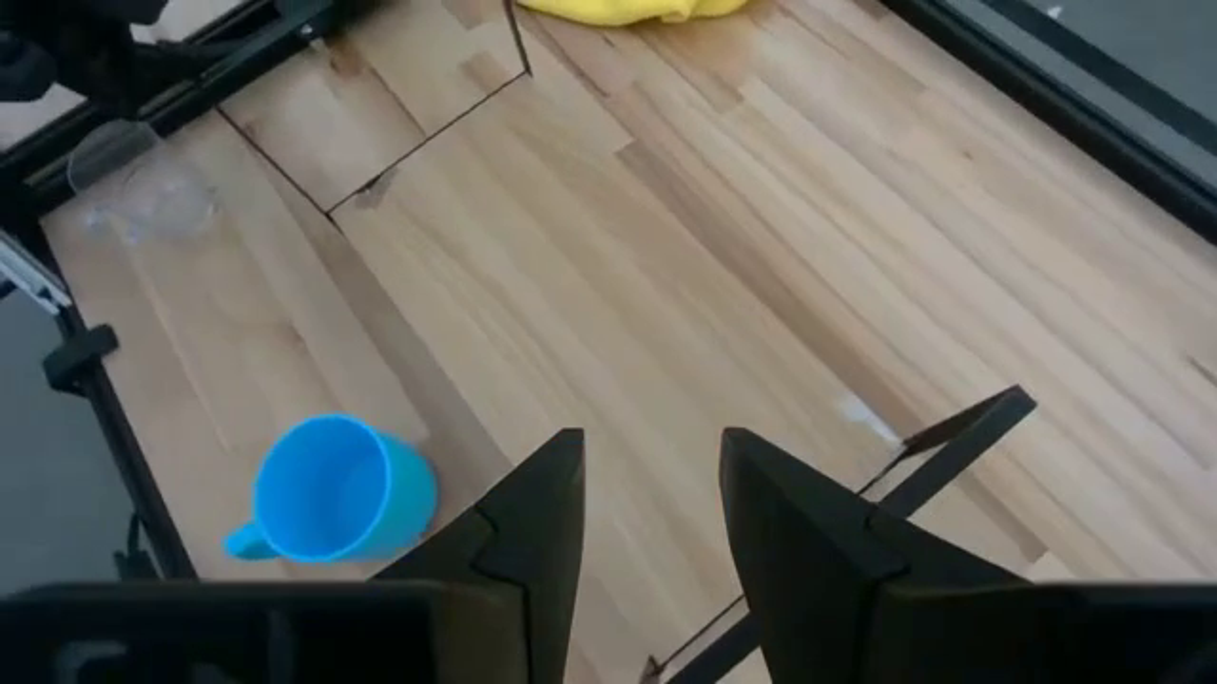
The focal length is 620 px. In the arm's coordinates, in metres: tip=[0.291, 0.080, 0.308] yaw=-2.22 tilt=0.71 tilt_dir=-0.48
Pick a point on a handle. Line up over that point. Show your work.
Handle: pixel (248, 548)
Spot straight below the gripper: (686, 533)
Offset right in the image ≈ -0.262 m
Offset up in the image ≈ -0.013 m
Image right, in the arm's axes = (cos(yaw), sin(yaw)) = (cos(-2.22), sin(-2.22)) = (-0.605, -0.797)
Image up, in the arm's axes = (-sin(yaw), cos(yaw)) = (0.797, -0.605)
Move = offset right × image right + offset up × image up = -0.262 × (-0.605, -0.797) + (-0.013) × (0.797, -0.605) = (0.148, 0.217) m
Target = tip + move = (0.291, 0.080) + (0.148, 0.217) = (0.439, 0.297) m
Distance to move = √(0.148² + 0.217²) = 0.263 m
Already lined up (within 0.02 m)? 0.263 ≥ 0.02, so no
